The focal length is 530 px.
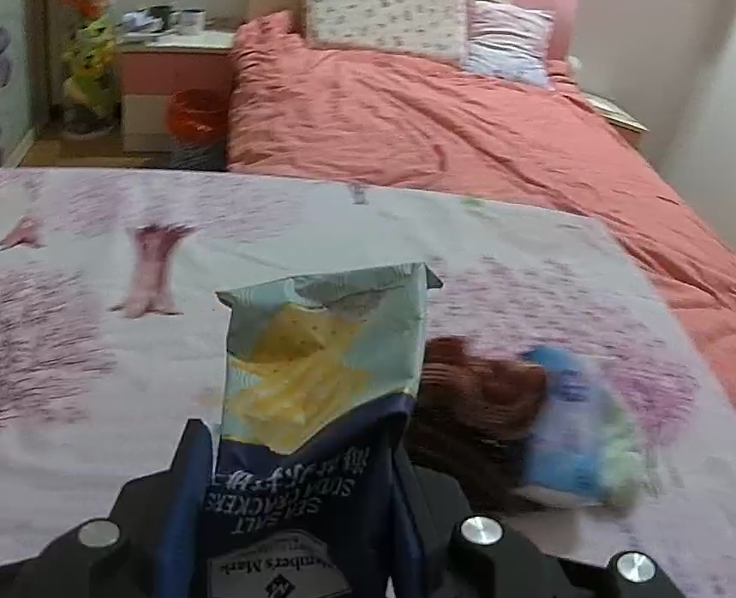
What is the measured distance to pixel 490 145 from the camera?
1.39 metres

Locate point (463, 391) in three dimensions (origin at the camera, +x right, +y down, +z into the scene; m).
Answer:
(0.039, 0.037, 0.209)

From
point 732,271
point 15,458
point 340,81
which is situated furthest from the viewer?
point 340,81

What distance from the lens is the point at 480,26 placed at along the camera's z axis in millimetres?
1976

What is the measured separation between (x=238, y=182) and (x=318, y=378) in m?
0.34

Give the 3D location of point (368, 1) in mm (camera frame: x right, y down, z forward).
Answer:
(34, -1128, 1781)

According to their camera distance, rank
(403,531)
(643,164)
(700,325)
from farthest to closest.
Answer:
(643,164) > (700,325) > (403,531)

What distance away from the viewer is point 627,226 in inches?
47.53

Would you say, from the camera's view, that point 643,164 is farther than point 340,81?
Yes

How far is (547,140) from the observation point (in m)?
1.56

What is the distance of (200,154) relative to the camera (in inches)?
66.71

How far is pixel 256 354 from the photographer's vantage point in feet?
0.35

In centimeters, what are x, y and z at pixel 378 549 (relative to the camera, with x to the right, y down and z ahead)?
(0.3, 4.7, 9.1)

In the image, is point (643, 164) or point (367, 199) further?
point (643, 164)

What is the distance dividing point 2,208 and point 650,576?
16.63 inches

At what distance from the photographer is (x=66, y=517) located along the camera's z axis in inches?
7.01

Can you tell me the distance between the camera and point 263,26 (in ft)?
5.56

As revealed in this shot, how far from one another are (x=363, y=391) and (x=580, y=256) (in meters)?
0.40

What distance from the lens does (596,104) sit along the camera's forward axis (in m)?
2.31

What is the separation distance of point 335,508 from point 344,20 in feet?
6.53

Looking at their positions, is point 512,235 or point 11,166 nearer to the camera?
point 512,235

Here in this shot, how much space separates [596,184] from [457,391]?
136.6cm
